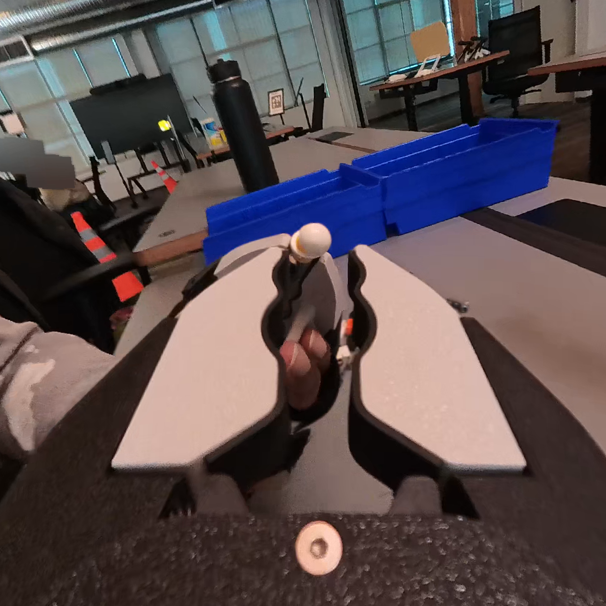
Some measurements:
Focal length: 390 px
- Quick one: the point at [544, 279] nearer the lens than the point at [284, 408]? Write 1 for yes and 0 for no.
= 0
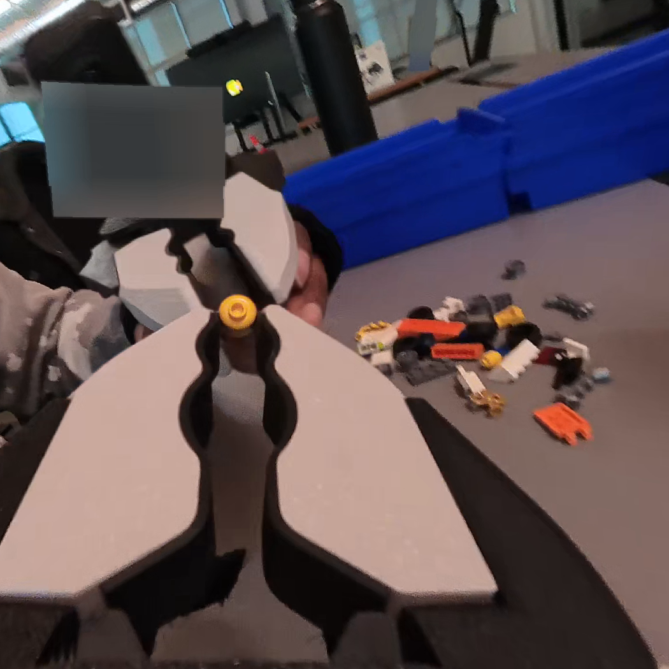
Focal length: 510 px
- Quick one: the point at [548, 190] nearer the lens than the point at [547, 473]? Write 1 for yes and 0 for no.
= 0
